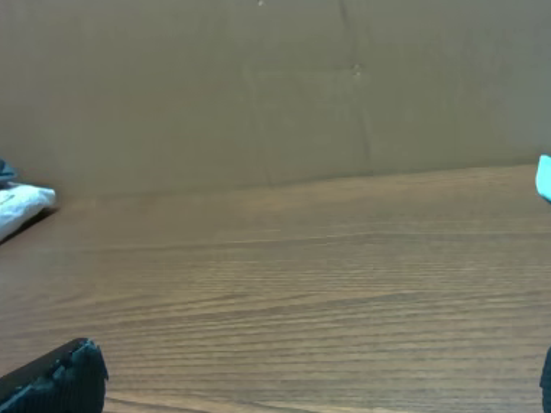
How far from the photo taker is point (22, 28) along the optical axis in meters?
0.673

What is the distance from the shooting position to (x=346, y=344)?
0.360m

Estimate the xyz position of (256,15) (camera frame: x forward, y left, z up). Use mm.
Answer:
(576, 22, 236)

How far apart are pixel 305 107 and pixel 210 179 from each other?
189 millimetres

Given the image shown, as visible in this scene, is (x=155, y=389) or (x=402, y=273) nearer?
(x=155, y=389)

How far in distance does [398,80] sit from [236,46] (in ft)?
0.690

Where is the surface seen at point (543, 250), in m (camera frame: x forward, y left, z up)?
(0.401, -0.242, -0.040)

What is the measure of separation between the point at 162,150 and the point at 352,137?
0.926 feet

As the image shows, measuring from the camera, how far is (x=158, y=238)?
0.604 metres

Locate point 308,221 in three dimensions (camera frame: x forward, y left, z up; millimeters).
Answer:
(553, -41, -18)

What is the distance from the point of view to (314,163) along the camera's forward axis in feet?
2.143

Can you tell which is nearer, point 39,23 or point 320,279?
point 320,279

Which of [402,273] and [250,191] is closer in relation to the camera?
[402,273]

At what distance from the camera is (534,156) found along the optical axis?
0.564 m

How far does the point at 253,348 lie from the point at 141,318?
13.2 centimetres

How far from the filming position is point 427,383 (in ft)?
1.010

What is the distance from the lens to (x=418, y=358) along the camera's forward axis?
0.329 meters

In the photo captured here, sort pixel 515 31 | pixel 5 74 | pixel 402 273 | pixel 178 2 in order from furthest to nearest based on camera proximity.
1. pixel 5 74
2. pixel 178 2
3. pixel 515 31
4. pixel 402 273

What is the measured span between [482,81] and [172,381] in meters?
0.466

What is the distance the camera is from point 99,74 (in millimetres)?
675

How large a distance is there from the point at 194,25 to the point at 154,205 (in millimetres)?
264

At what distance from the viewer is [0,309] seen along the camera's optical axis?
1.749 feet

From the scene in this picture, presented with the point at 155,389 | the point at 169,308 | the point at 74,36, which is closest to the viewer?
the point at 155,389
